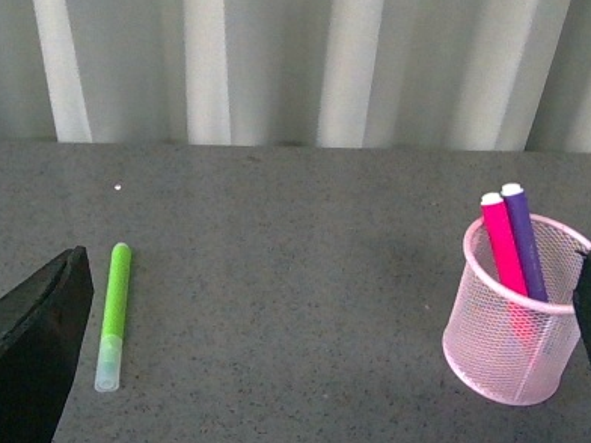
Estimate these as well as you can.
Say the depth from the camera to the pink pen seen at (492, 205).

371 mm

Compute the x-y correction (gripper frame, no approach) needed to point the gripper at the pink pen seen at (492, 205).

127 mm right, 147 mm down

